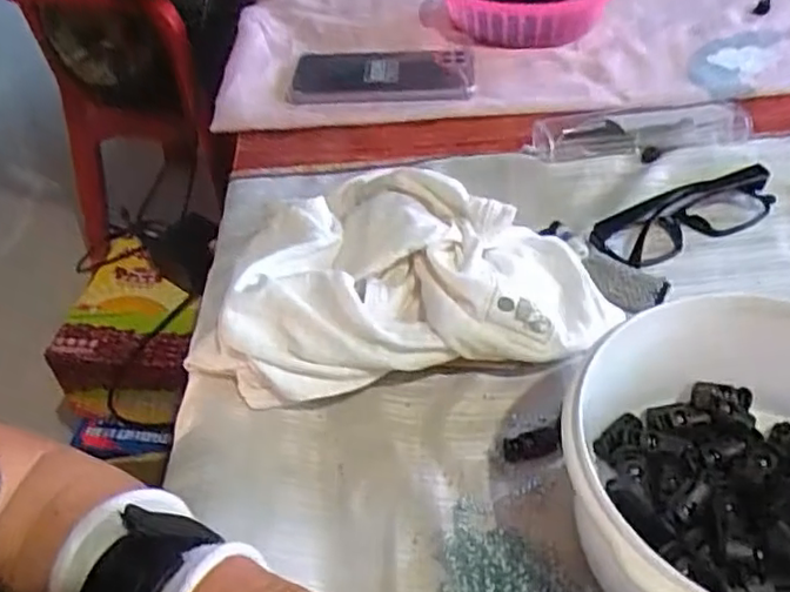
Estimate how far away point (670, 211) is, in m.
0.466
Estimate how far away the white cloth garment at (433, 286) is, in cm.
44.0
